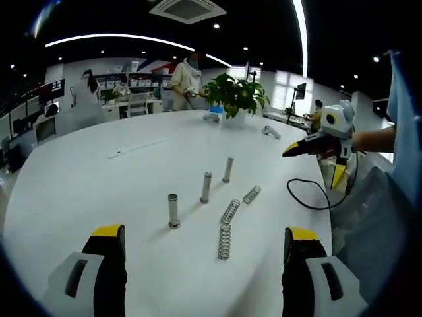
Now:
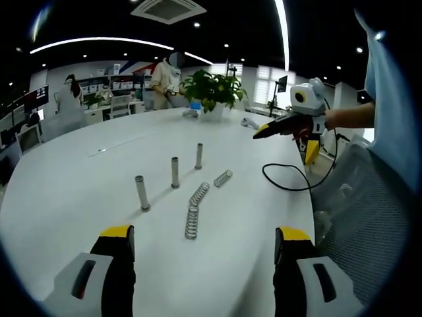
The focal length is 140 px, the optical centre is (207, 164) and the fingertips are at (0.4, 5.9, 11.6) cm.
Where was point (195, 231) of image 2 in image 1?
[227, 251]
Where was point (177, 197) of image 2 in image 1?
[207, 214]
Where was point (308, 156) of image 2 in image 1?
[335, 181]
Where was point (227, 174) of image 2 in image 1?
[255, 190]
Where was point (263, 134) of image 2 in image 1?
[292, 152]
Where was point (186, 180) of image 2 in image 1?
[216, 195]
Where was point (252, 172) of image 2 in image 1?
[278, 187]
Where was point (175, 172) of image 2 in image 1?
[206, 187]
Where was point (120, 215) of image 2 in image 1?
[147, 230]
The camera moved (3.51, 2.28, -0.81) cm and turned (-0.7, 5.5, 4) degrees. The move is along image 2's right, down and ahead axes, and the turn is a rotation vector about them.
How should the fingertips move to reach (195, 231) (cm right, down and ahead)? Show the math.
In image 1: (227, 251)
Lens distortion: too large to triangulate
Estimated depth ≈ 16.9 cm
Right of the camera ≈ -1.6 cm
Down from the camera ≈ 8.8 cm
From the fingertips = (right, down, depth) − fingertips = (-1.6, 8.8, 16.9) − (0.4, 5.9, 11.6) = (-2.0, 2.9, 5.3) cm
Is that point where the fingertips would close? no
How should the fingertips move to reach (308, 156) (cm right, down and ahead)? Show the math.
In image 1: (335, 181)
Lens distortion: too large to triangulate
Estimated depth ≈ 19.2 cm
Right of the camera ≈ 17.3 cm
Down from the camera ≈ -1.4 cm
From the fingertips = (right, down, depth) − fingertips = (17.3, -1.4, 19.2) − (0.4, 5.9, 11.6) = (16.9, -7.3, 7.6) cm
Is that point where the fingertips would close? no
